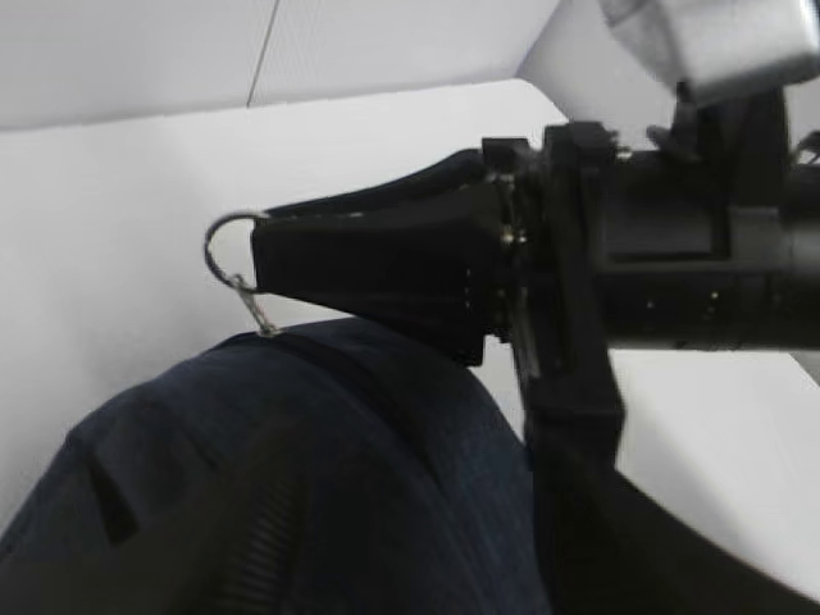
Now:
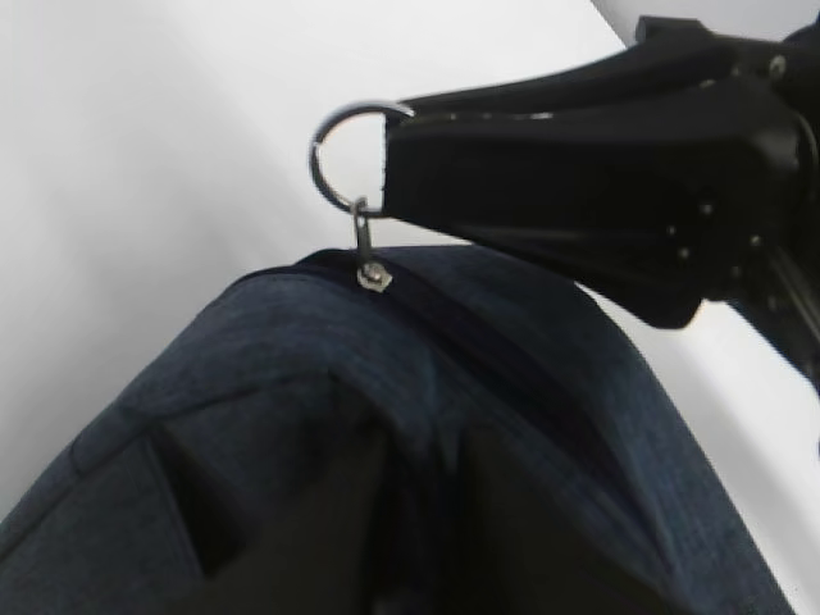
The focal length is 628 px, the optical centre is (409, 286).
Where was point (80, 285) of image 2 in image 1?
[89, 362]
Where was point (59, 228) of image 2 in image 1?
[76, 316]
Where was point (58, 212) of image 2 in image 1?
[76, 303]
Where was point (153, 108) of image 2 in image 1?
[162, 218]
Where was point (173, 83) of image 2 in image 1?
[181, 198]
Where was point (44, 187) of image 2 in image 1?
[66, 284]
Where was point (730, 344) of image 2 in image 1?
[711, 414]
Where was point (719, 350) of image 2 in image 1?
[699, 420]
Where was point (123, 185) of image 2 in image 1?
[132, 280]
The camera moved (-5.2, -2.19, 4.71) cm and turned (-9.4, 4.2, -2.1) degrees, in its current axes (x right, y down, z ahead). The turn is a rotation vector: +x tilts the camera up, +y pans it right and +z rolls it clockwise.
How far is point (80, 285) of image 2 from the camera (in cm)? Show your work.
Match in image 1: (89, 362)
Lens distortion: small
Without the rotation = (89, 362) rotated by (9.4, -4.2, 2.1) degrees = (30, 247)
Parallax in x = 30 - 80 = -50 px
Pixels from centre = 30 - 409 = -379 px
Depth = (focal length * move right - pixels from centre * move ahead) / parallax = (628 * (-5.2) - (-379) * 4.71) / (-50) = (-3265.6 - (-1785.09)) / (-50) = -1480.51 / (-50) = 29.6 cm
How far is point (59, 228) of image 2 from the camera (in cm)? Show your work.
Match in image 1: (76, 316)
Lens distortion: small
Without the rotation = (76, 316) rotated by (9.4, -4.2, 2.1) degrees = (13, 198)
Parallax in x = 13 - 59 = -46 px
Pixels from centre = 13 - 409 = -396 px
Depth = (focal length * move right - pixels from centre * move ahead) / parallax = (628 * (-5.2) - (-396) * 4.71) / (-46) = (-3265.6 - (-1865.16)) / (-46) = -1400.44 / (-46) = 30.4 cm
